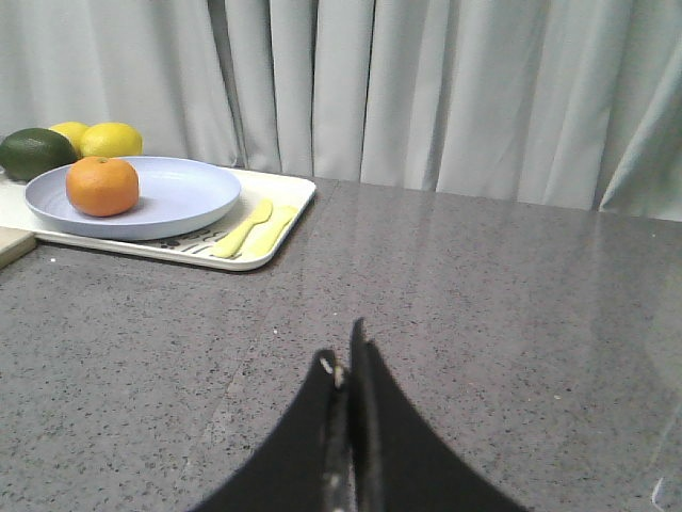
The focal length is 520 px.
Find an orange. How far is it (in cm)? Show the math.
Pixel: (102, 186)
Edges: (102, 157), (102, 216)
Size in pixels = 216 - 157 = 59 px
Physical size ≈ 6.4 cm
Distance from the camera = focal length * physical size / size in pixels = 520 * 6.4 / 59 = 56.4 cm
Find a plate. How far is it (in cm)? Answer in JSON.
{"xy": [185, 194], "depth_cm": 66.4}
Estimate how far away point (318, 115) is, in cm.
75.8
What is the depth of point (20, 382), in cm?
34.3
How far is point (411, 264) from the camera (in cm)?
54.5
